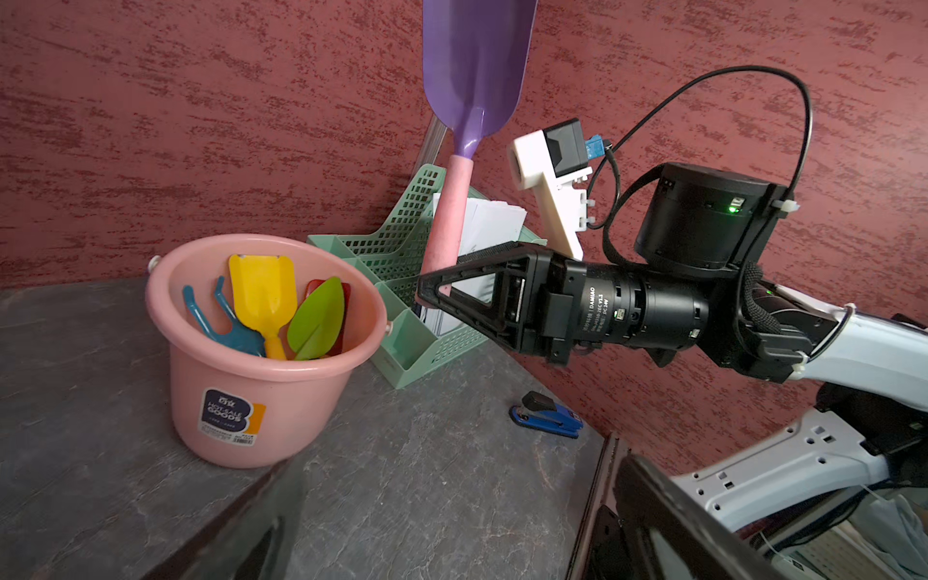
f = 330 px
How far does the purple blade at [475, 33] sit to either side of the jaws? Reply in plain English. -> The lateral move that lines the hand up with the purple blade at [475, 33] is 0.9 centimeters to the right.
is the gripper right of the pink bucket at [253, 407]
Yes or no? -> yes
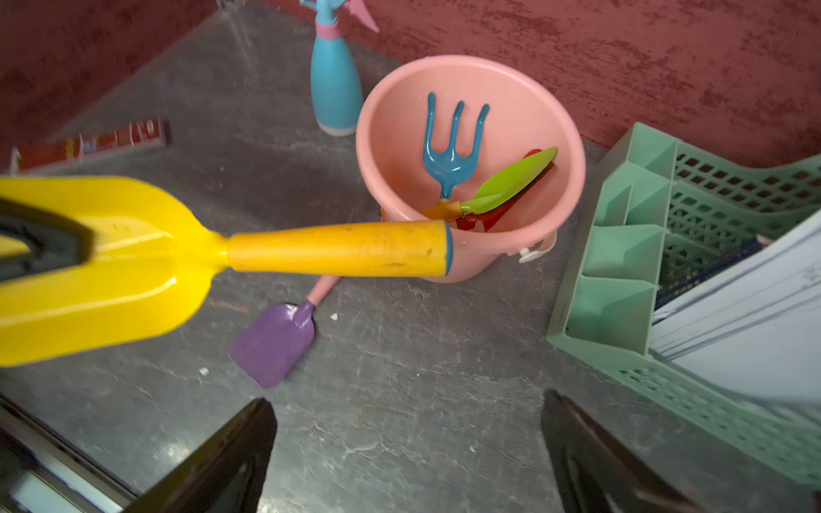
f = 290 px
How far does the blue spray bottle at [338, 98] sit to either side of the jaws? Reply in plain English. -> The lateral move that lines the hand up with the blue spray bottle at [338, 98] is 10.6 centimeters to the left.
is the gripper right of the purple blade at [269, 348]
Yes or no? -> yes
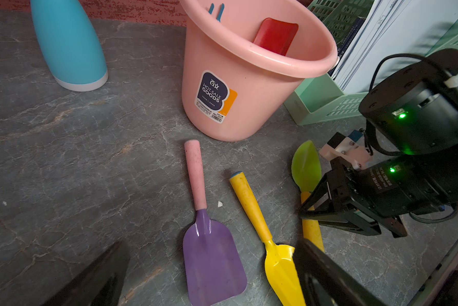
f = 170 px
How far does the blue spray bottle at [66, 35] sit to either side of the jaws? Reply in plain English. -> The lateral move that lines the hand up with the blue spray bottle at [66, 35] is 19.9 centimeters to the left.
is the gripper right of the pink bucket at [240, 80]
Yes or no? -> no
